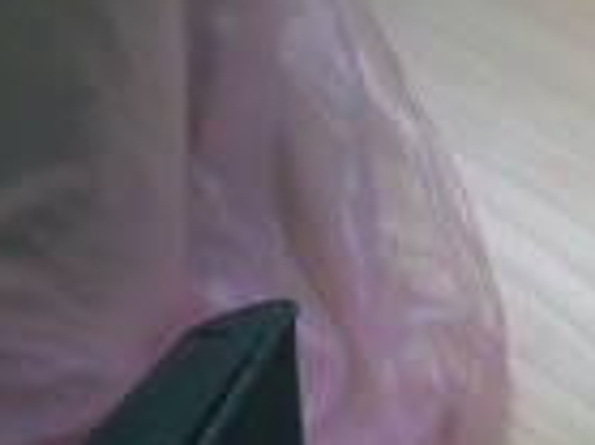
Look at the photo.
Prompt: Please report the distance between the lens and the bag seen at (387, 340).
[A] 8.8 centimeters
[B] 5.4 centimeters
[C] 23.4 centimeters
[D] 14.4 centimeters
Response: [C] 23.4 centimeters

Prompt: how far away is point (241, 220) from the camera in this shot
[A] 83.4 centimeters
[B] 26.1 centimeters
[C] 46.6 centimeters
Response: [B] 26.1 centimeters

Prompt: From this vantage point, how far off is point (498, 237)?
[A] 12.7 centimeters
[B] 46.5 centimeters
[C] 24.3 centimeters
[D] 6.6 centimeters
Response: [C] 24.3 centimeters

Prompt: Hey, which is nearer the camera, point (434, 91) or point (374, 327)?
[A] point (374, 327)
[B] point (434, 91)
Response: [A] point (374, 327)

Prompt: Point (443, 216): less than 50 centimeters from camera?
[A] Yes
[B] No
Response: [A] Yes

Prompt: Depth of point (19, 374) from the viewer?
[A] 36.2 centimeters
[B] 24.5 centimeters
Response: [B] 24.5 centimeters

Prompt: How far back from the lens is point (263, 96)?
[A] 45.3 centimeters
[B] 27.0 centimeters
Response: [B] 27.0 centimeters

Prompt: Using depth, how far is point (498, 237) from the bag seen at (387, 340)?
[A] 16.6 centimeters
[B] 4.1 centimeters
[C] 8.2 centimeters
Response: [B] 4.1 centimeters

